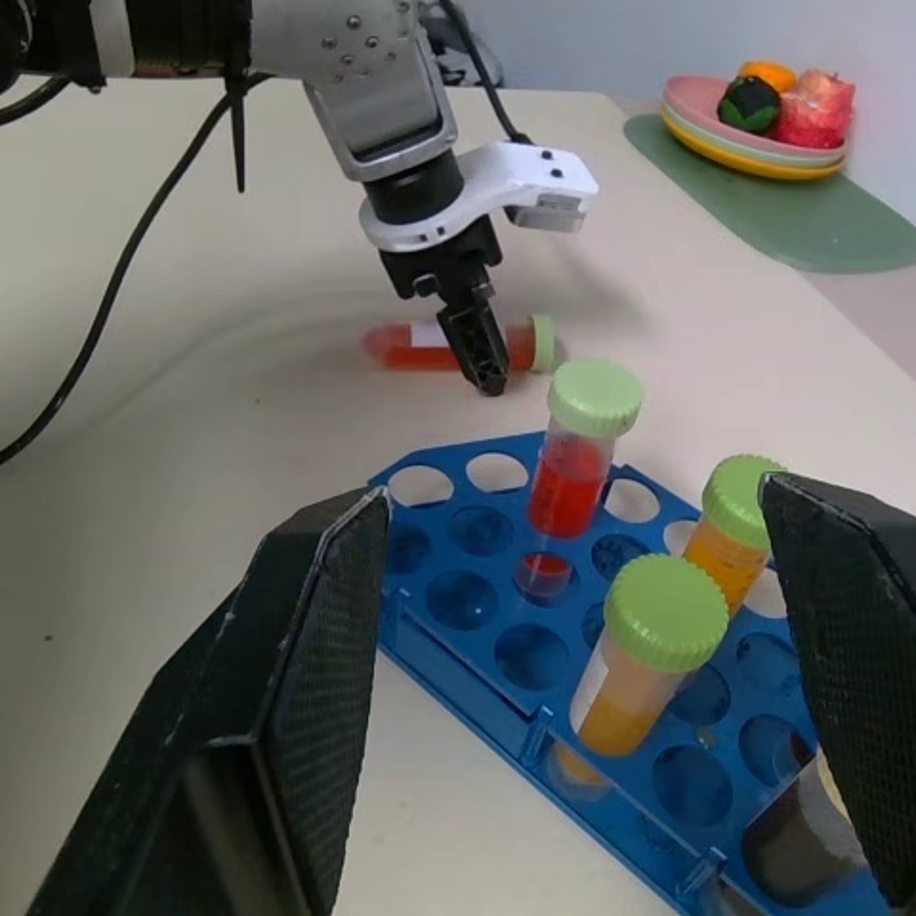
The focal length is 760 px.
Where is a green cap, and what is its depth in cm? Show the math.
Position in the image: (592, 392)
Edges: (553, 386), (637, 410)
Span in pixels = sqrt((637 - 553)^2 + (410 - 386)^2) = 87 px
Actual span ≈ 3.2 cm
Distance from the camera = focal length * actual span / span in pixels = 760 * 3.2 / 87 = 28.0 cm
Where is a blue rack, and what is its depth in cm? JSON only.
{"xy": [500, 657], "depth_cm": 28.2}
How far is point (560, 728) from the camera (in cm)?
26.0
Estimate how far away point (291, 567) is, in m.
0.074
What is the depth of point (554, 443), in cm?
29.4
